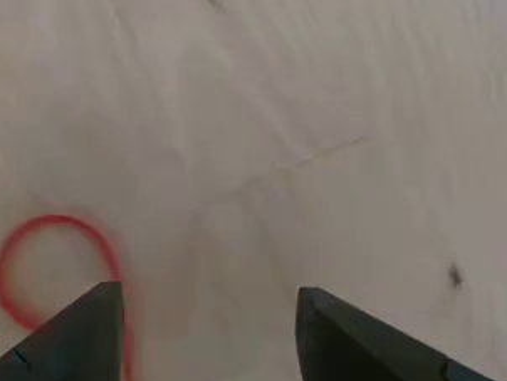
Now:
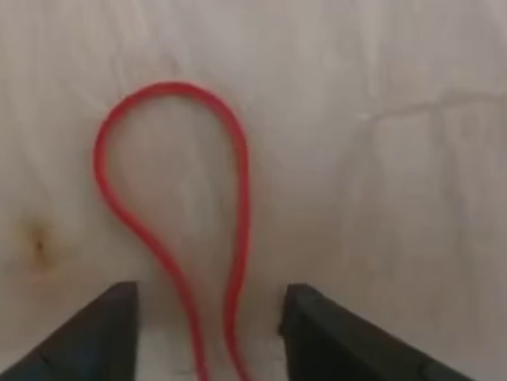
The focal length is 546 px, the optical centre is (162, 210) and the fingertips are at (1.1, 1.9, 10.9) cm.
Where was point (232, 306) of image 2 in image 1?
[128, 371]
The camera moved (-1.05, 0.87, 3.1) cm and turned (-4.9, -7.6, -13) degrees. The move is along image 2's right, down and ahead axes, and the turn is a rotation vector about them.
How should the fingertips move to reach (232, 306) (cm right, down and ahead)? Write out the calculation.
In image 1: (128, 371)
Lens distortion: small
Corrected for the turn = (128, 371) rotated by (4.9, 7.6, 13) degrees = (171, 318)
Parallax in x = 171 - 232 = -61 px
Pixels from centre = 171 - 162 = 9 px
Depth = (focal length · move right - pixels from centre · move ahead) / parallax = (546 · (-1.05) - 9 · 3.1) / (-61) = (-573.3 - 27.9) / (-61) = -601.2 / (-61) = 9.9 cm
Right of the camera = (x - centre x) · depth / focal length = (232 - 162) · 9.9 / 546 = 1.3 cm
Down from the camera = (y - centre y) · depth / focal length = (306 - 210) · 9.9 / 546 = 1.7 cm
Offset = (right, down, depth) - fingertips = (1.3, 1.7, 9.9) - (1.1, 1.9, 10.9) = (0.2, -0.2, -1.0) cm
If I closed now, would that point be between the fingertips? yes
